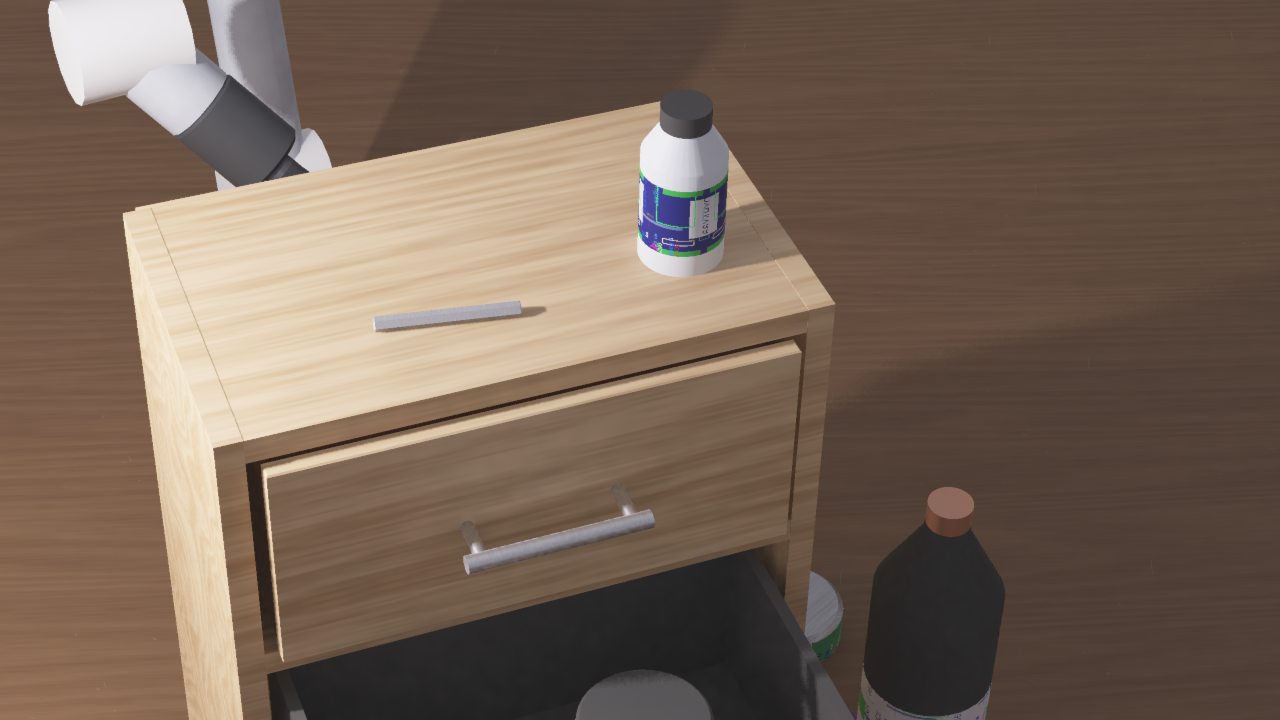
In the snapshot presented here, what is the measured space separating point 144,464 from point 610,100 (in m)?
0.65

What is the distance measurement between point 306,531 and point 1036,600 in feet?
2.59

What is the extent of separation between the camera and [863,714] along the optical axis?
1.81 meters

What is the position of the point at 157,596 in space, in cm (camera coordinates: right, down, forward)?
(-37.5, 18.4, 204.4)

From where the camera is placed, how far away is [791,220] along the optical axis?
2.43m

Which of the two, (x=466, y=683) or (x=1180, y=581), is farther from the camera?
(x=1180, y=581)

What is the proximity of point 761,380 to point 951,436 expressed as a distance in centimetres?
72.0

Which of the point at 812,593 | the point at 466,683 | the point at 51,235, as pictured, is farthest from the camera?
the point at 51,235

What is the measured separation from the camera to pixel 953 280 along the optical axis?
2.37 meters

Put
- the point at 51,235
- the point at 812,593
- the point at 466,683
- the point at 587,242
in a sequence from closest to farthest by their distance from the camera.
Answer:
the point at 587,242 < the point at 466,683 < the point at 812,593 < the point at 51,235

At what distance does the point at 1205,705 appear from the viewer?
1983 mm

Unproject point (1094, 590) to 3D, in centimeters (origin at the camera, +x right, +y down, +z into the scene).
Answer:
(35.9, 18.2, 207.3)

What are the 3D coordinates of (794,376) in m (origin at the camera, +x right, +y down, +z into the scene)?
(0.090, 0.010, 1.523)

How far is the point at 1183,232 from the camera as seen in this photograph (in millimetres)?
2428

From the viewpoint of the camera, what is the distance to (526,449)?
1480 millimetres

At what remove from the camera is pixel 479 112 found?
2546 mm

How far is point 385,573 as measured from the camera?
150.1cm

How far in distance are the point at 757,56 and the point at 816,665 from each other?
114.8 cm

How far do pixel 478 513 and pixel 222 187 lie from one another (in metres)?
0.79

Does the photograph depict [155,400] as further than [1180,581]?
No

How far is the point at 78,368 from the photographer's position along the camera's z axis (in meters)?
2.25

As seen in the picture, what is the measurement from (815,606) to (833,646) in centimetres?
3.4

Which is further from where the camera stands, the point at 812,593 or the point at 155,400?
the point at 812,593
